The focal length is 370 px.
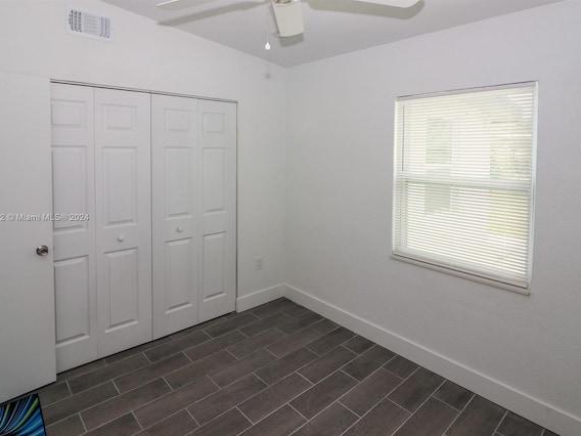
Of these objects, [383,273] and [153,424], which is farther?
[383,273]

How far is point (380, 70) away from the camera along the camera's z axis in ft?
9.67

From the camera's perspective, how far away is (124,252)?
9.36 feet

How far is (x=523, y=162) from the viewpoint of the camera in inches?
88.7

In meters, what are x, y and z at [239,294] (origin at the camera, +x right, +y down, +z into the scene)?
(-0.51, 0.76, 3.66)

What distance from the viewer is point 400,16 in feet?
7.93

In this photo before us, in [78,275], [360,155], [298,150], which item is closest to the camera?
[78,275]

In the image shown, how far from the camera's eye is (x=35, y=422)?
2125 millimetres

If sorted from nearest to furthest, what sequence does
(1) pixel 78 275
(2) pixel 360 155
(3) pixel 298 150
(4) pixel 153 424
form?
1. (4) pixel 153 424
2. (1) pixel 78 275
3. (2) pixel 360 155
4. (3) pixel 298 150

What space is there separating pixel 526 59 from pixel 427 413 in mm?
2213

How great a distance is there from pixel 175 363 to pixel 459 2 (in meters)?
3.05

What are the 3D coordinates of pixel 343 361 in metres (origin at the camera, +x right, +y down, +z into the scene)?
(0.41, 1.11, 2.85)

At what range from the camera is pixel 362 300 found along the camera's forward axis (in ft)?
10.6

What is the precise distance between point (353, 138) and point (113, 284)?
2.29 metres

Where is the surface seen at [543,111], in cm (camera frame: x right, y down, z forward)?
(145, -61, 213)

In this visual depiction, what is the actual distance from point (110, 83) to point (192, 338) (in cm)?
211

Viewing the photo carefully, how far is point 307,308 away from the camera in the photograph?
3.77 meters

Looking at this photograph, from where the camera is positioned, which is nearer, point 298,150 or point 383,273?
point 383,273

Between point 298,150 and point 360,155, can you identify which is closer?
point 360,155

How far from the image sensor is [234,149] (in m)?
3.47

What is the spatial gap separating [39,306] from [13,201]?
0.69 meters

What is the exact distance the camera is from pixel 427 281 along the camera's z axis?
9.06 feet

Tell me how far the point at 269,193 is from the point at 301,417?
7.12 feet
